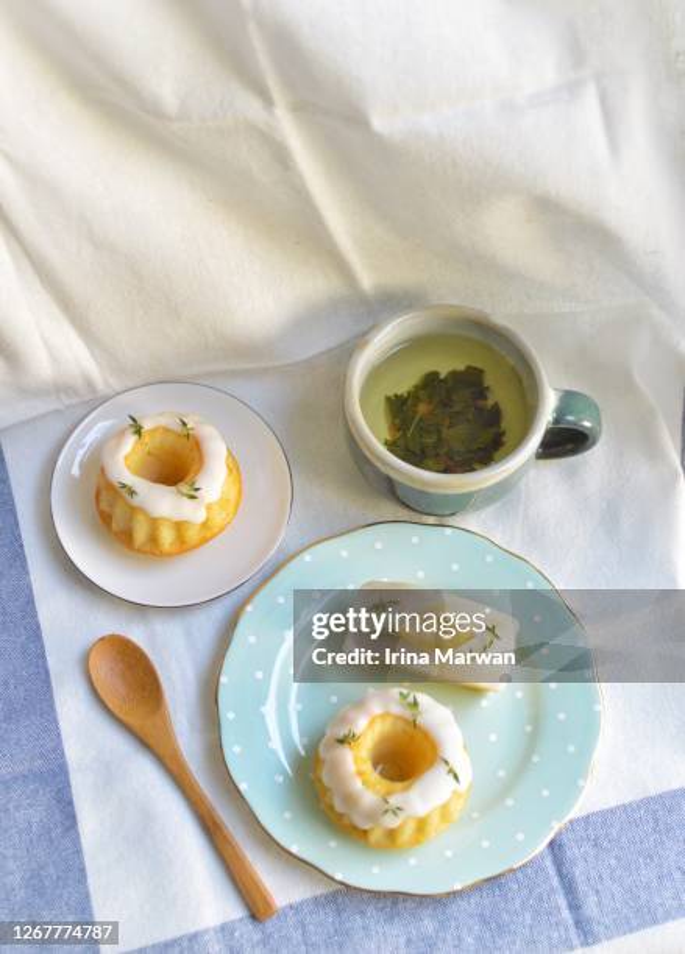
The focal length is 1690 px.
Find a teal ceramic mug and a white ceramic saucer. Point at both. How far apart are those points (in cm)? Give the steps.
Teal ceramic mug: at (498, 477), depth ≈ 85.5 cm
White ceramic saucer: at (203, 560), depth ≈ 88.8 cm
Gap in the image plane ≈ 15.8 cm
Depth gap = 88.8 - 85.5 = 3.3 cm
Distance = sqrt(gap in the image plane^2 + depth gap^2) = sqrt(15.8^2 + 3.3^2) = 16.1 cm
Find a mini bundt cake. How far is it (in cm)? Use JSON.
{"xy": [167, 484], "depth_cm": 89.7}
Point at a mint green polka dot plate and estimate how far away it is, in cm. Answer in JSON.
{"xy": [492, 725], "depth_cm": 86.8}
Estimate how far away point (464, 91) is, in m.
0.786
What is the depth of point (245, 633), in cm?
87.2
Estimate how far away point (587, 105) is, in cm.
79.3
